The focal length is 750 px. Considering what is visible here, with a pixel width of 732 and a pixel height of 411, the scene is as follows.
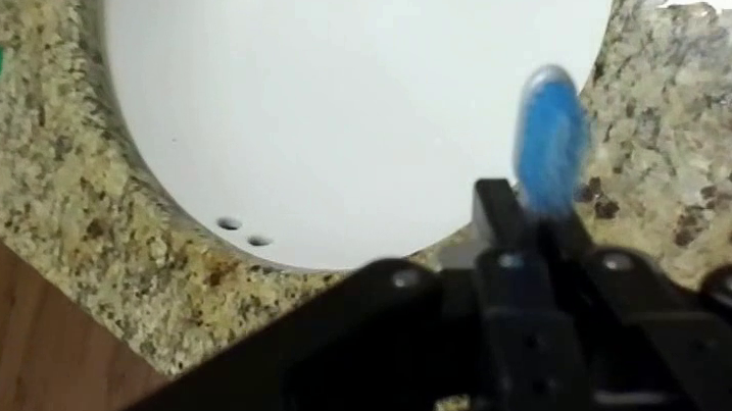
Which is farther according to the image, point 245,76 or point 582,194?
point 245,76

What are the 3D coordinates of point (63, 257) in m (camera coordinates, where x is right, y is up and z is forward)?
(-0.216, -0.036, 0.551)

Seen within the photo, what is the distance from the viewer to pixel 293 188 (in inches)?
16.50

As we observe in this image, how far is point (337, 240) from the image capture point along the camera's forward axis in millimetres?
396

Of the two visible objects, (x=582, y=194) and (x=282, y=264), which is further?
(x=282, y=264)

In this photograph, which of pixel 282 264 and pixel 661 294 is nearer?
pixel 661 294

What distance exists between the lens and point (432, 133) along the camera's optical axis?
359 millimetres

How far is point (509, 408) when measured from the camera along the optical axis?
8.6cm

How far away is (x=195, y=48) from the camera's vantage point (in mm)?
479

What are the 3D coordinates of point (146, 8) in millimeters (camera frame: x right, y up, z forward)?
(-150, 135, 509)

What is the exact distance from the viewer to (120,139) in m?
0.514

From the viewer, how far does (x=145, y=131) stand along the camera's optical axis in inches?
19.84

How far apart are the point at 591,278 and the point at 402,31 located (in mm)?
268

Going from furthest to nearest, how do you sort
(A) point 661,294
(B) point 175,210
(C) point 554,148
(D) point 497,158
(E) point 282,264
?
(B) point 175,210 > (E) point 282,264 > (D) point 497,158 > (C) point 554,148 > (A) point 661,294

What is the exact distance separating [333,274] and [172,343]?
0.469 feet

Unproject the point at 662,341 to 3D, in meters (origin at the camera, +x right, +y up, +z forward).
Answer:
(0.039, -0.018, 0.100)

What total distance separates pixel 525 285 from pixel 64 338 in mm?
2616

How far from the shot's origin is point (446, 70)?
1.164ft

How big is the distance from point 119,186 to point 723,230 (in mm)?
382

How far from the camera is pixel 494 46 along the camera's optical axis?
1.105 feet

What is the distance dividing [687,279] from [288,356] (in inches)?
8.73

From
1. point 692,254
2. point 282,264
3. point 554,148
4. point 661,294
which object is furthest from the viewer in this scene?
point 282,264

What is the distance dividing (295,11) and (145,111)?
142 mm
